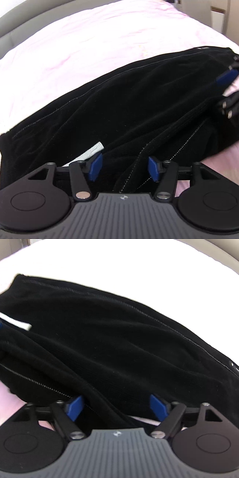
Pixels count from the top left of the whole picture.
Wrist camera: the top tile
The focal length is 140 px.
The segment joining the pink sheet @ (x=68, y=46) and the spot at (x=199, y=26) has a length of 0.689 m.
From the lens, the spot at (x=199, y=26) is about 0.522 m away.
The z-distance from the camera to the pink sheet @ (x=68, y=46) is 0.533 m.
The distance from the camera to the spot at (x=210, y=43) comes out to 0.427 m.
